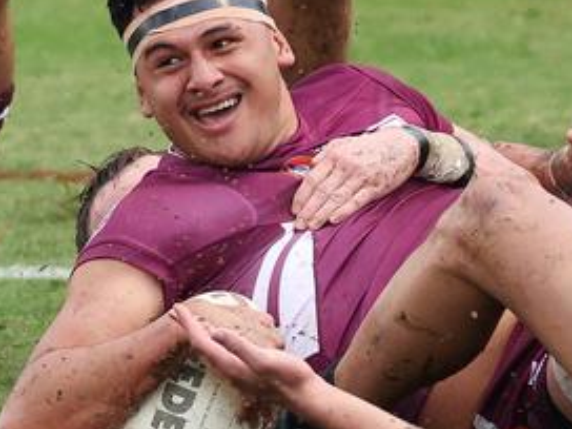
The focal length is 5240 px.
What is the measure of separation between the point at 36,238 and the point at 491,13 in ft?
32.5

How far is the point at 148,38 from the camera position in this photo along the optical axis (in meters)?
10.2

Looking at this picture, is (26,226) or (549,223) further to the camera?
(26,226)

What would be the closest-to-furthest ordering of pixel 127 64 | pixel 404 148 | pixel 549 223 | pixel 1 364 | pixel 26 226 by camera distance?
pixel 549 223, pixel 404 148, pixel 1 364, pixel 26 226, pixel 127 64

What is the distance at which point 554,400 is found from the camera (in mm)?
9073

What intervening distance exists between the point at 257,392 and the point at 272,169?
1992 millimetres

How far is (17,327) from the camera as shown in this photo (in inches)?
513

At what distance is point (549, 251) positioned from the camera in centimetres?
836

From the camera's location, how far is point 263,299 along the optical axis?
9.52 metres

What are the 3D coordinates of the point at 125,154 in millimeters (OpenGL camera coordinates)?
(-341, 127, -11115)

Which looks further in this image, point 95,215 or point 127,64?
point 127,64

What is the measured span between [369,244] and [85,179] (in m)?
7.26

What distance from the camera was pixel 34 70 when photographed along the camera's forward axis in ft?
72.2

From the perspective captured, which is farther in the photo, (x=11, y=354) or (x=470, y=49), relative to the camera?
(x=470, y=49)

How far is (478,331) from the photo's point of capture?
8763 millimetres

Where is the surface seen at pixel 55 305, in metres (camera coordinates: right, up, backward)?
(-0.58, -0.23, -13.33)

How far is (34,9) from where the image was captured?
25.7 m

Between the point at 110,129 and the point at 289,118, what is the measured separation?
853cm

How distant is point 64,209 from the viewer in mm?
15957

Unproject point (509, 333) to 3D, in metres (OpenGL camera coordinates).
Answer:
(0.41, -0.22, -9.50)

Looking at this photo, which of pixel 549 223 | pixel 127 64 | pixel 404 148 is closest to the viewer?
pixel 549 223

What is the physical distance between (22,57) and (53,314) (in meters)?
9.60

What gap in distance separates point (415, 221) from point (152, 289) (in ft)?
2.08
